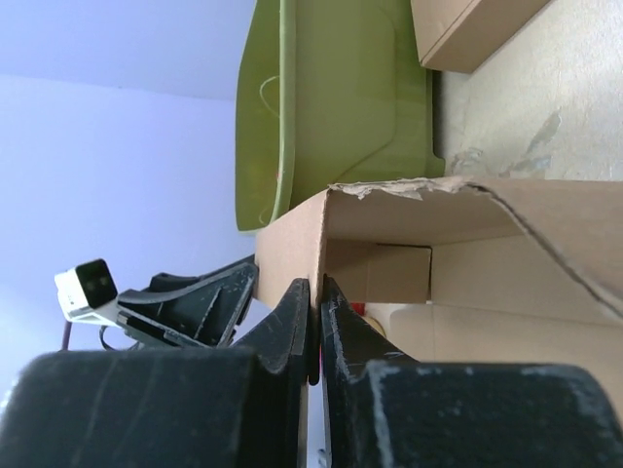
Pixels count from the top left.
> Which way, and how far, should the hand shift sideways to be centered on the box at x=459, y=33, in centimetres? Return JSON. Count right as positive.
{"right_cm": 10.7}
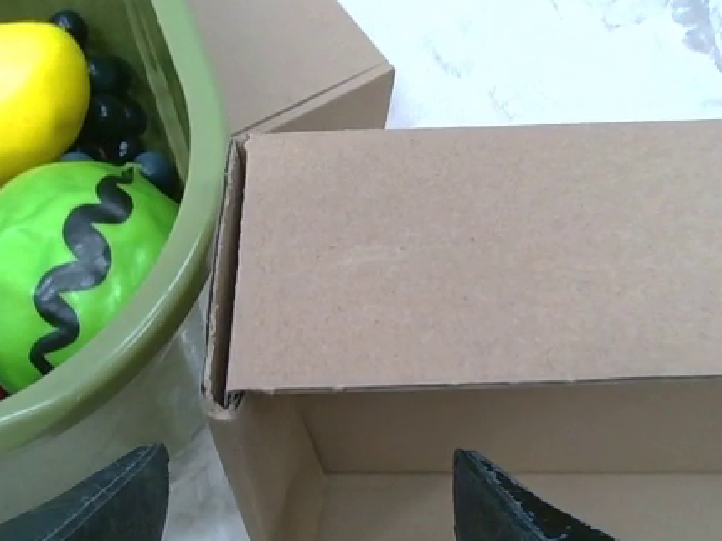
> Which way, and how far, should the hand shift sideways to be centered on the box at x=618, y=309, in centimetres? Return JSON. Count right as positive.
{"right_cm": 6.5}
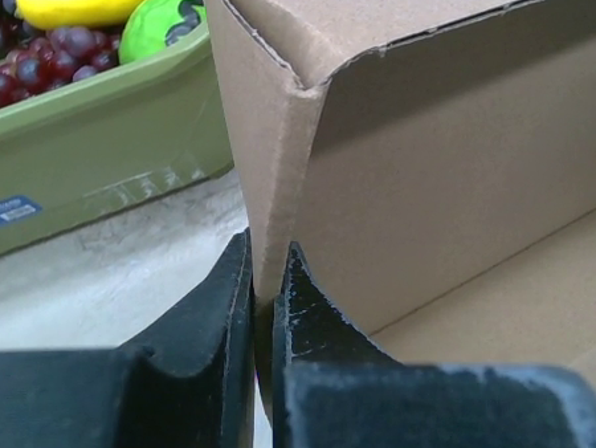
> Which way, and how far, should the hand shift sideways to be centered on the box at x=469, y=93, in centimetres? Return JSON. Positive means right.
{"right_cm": 7.3}
